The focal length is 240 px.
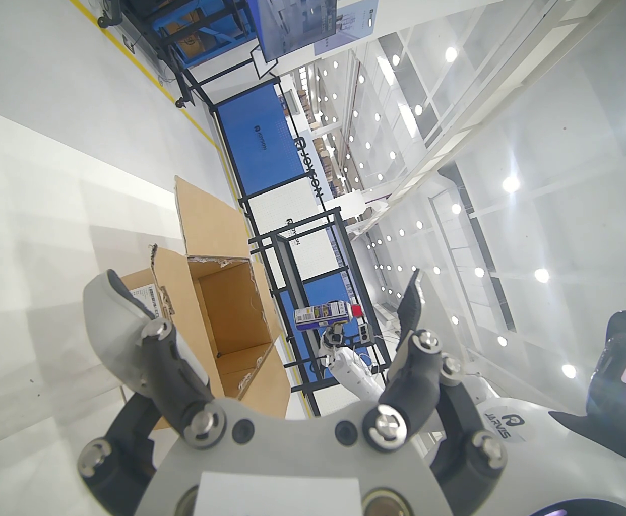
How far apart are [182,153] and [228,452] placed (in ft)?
8.864

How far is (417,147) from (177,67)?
13.784ft

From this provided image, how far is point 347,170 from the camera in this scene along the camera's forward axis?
5.893 metres

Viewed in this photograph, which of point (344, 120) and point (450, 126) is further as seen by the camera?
point (344, 120)

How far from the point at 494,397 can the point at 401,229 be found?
242.00 inches

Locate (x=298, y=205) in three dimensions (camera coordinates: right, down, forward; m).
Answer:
(-0.211, -0.731, 3.397)

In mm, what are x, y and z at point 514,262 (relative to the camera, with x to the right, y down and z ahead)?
(3519, 82, 4292)

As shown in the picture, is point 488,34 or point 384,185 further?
point 384,185

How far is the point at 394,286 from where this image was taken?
20.803ft

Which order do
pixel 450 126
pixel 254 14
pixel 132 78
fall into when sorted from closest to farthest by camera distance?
1. pixel 132 78
2. pixel 254 14
3. pixel 450 126

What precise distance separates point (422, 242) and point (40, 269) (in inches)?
253.17

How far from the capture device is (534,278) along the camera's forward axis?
4.058 m

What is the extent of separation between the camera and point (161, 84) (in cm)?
219.9

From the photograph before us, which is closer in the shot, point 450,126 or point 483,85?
point 483,85

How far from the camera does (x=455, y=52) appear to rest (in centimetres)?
365.1

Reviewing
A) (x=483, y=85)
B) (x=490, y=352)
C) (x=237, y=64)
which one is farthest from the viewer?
(x=490, y=352)

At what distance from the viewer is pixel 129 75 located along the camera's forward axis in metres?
1.705

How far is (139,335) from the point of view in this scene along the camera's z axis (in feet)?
0.252

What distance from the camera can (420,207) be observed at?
565.5cm

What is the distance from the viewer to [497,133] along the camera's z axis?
13.245ft

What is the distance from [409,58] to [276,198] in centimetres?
351.5

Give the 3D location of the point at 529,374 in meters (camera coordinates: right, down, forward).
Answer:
(4.040, 2.165, 4.430)

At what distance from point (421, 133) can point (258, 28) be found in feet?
12.073
